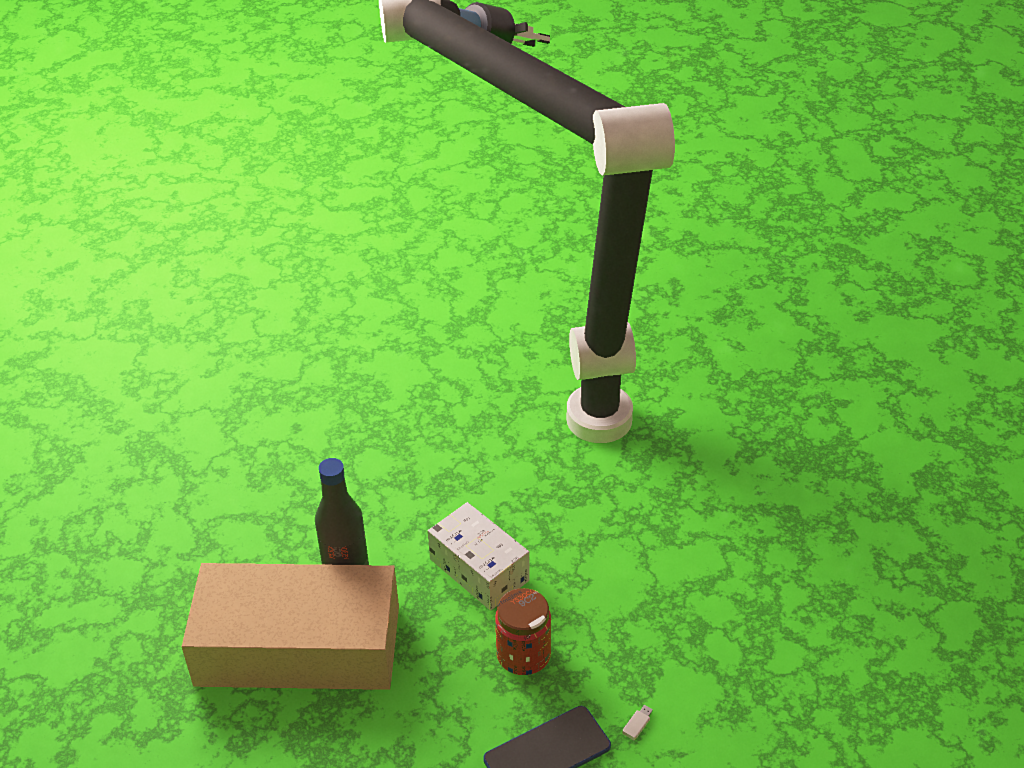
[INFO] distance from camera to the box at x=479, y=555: 1.8m
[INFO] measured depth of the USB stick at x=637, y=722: 1.7m
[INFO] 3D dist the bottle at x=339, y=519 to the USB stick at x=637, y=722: 0.4m
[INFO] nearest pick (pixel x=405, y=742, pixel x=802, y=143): pixel x=405, y=742
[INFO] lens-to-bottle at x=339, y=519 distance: 1.7m
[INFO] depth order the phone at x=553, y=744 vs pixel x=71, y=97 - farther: pixel x=71, y=97
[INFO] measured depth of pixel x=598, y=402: 2.0m
